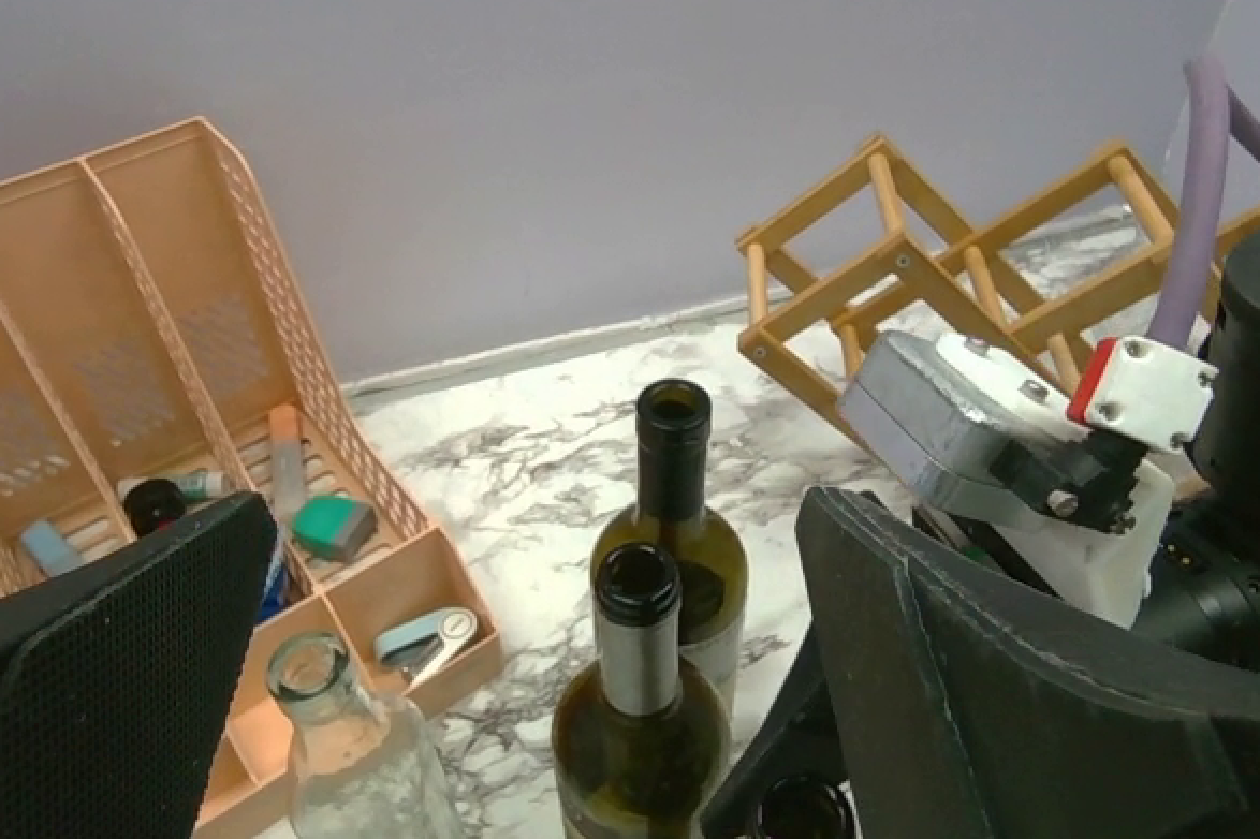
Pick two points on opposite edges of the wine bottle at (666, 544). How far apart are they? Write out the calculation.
Real size: about 6.6 cm
Edge pixels: (599, 536), (742, 553)
Size in pixels = sqrt((742 - 599)^2 + (553 - 536)^2) = 144 px
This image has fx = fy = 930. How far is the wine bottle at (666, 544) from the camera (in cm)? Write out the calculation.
Distance from the camera = focal length * real size / size in pixels = 930 * 6.6 / 144 = 42.6 cm
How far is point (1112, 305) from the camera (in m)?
0.553
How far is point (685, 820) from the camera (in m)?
0.361
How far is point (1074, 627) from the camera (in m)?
0.090
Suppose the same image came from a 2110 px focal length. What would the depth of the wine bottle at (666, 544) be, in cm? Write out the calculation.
Distance from the camera = focal length * real size / size in pixels = 2110 * 6.6 / 144 = 96.7 cm
